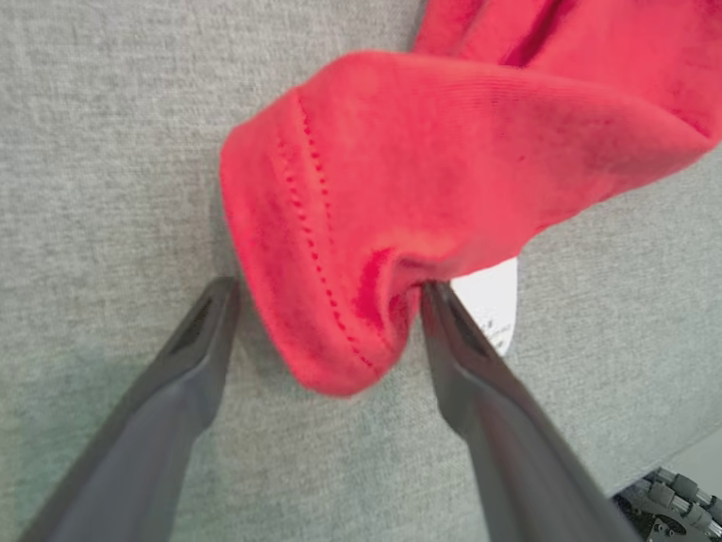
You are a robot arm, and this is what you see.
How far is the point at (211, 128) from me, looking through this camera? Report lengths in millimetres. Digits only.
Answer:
103
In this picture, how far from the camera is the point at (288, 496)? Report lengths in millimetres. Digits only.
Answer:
109
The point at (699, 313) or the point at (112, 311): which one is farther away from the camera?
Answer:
point at (699, 313)
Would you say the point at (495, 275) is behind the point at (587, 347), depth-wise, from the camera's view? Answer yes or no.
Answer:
no
